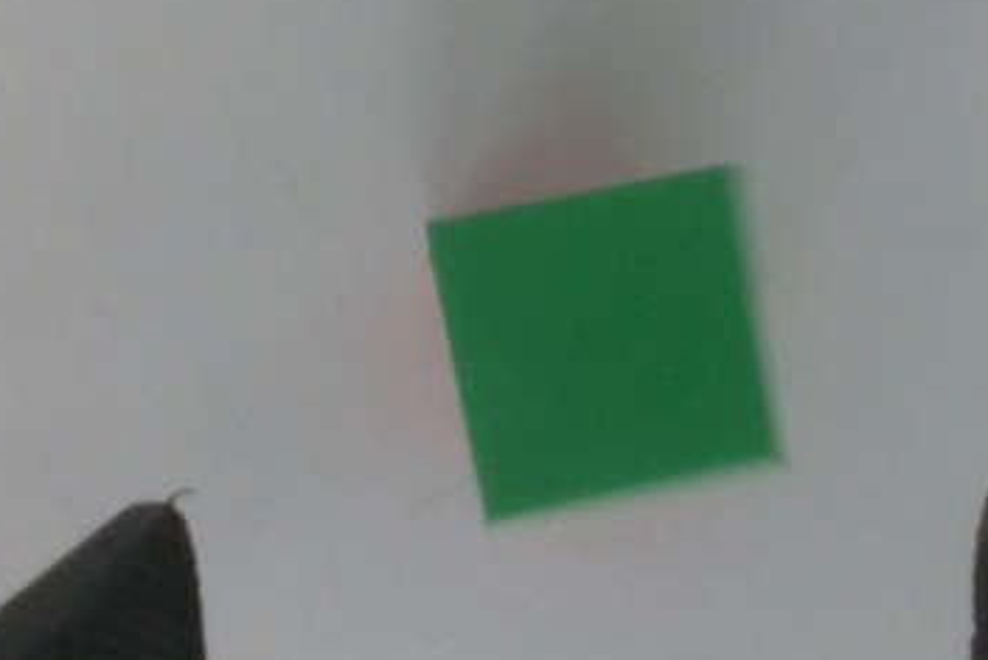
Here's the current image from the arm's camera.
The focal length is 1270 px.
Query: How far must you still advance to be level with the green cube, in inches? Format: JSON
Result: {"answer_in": 3.3}
